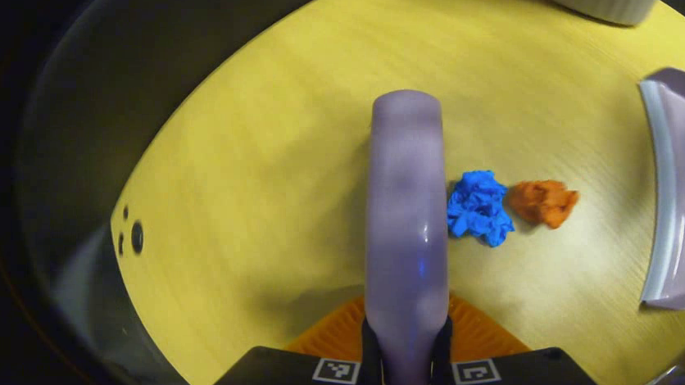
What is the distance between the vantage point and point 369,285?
107mm

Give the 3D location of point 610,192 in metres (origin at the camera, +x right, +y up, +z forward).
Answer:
(0.157, -0.004, 0.095)

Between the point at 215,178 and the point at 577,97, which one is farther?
the point at 215,178

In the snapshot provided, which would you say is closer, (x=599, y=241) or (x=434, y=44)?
(x=599, y=241)

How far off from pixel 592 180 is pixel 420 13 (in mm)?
208

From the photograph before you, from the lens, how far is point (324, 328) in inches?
4.05

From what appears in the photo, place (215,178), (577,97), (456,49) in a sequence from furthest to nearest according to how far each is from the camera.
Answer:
1. (215,178)
2. (456,49)
3. (577,97)

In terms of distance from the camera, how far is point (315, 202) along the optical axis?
16.7 centimetres

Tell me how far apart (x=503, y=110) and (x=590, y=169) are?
7.1cm

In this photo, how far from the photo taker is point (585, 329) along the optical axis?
3.34 inches

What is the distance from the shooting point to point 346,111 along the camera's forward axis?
174mm

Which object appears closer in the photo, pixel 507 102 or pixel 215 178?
pixel 507 102

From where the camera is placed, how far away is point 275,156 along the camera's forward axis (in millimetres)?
189

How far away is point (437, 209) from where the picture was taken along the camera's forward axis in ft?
0.353

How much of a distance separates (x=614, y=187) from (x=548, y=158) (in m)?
0.053

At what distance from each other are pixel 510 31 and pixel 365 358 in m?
0.255

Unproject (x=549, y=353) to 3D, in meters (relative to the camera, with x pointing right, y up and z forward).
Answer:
(0.066, -0.068, 0.053)

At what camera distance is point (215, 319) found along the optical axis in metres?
0.184

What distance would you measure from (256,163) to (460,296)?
0.566 feet

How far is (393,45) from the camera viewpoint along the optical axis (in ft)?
0.570

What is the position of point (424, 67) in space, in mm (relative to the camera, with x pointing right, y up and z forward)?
(54, 101, 159)

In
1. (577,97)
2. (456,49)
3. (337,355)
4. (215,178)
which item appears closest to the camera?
(337,355)

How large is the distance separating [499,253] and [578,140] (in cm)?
9.6
